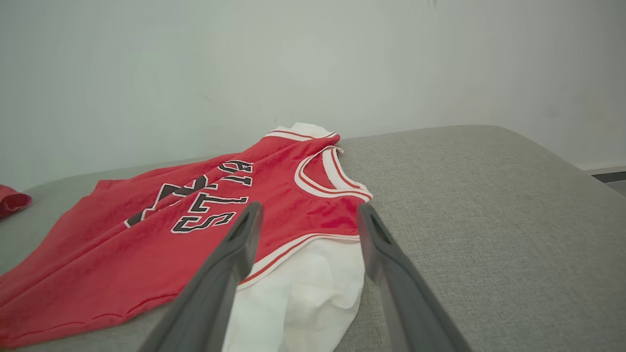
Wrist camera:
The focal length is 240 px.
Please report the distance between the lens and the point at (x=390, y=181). 30.2cm
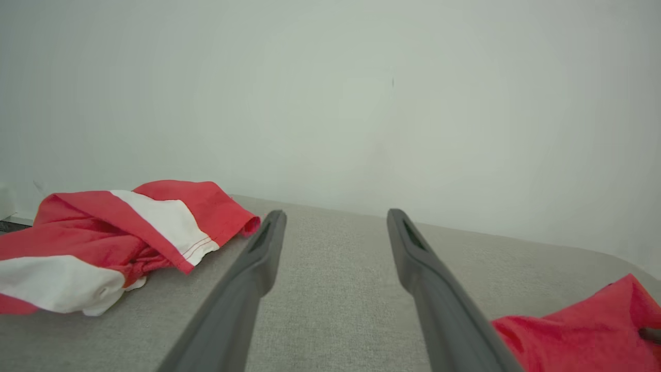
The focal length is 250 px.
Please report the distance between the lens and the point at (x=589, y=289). 35.6cm
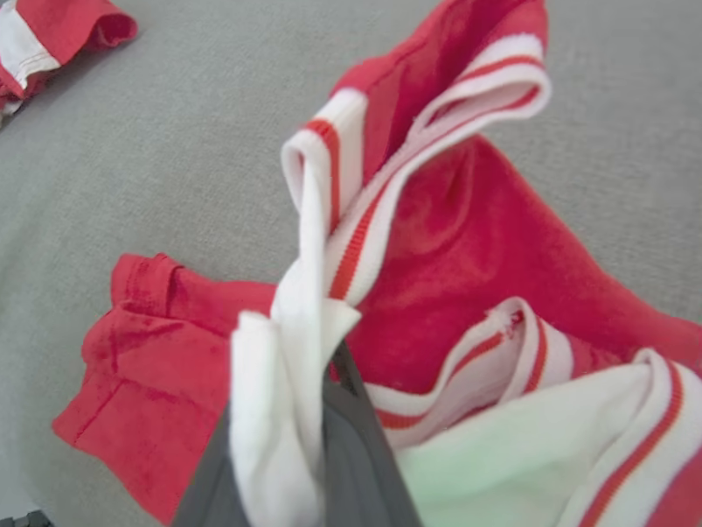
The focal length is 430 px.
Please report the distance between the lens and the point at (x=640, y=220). 21.1cm
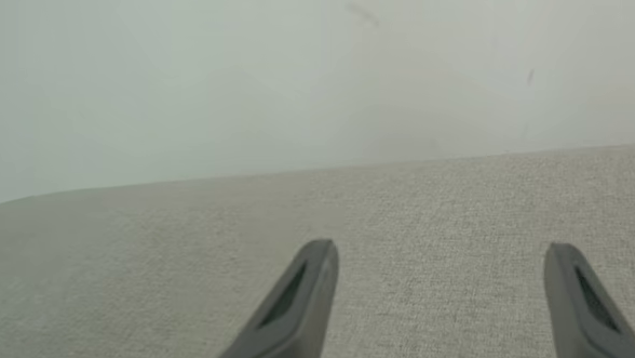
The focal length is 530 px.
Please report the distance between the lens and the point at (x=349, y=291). 25.0cm
